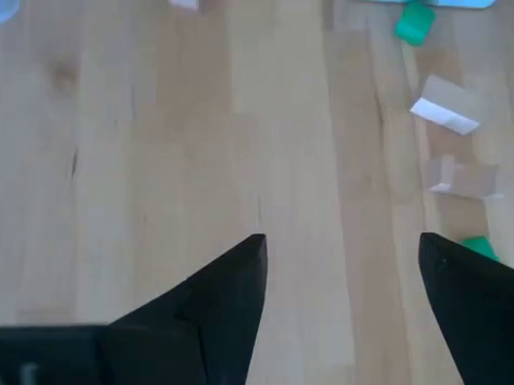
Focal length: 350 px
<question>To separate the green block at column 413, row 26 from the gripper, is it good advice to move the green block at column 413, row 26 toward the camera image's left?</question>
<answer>no</answer>
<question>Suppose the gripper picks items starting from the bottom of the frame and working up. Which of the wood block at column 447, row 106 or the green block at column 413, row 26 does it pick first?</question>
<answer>the wood block</answer>
